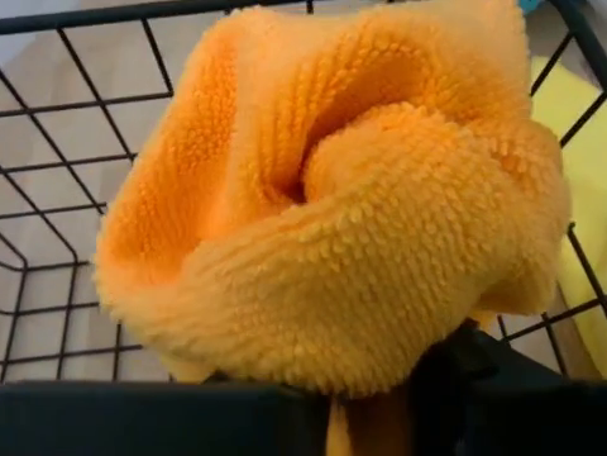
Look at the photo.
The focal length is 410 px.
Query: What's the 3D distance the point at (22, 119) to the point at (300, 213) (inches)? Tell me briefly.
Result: The point at (300, 213) lies at a distance from the point at (22, 119) of about 12.0 in.
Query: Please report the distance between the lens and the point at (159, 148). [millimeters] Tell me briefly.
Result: From the lens, the point at (159, 148) is about 84 mm away.
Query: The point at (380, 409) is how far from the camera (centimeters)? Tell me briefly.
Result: Relative to the camera, the point at (380, 409) sits at a depth of 7.7 cm.
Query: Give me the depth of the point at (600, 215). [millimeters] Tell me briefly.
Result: Relative to the camera, the point at (600, 215) sits at a depth of 209 mm.
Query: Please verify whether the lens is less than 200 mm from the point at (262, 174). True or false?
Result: true
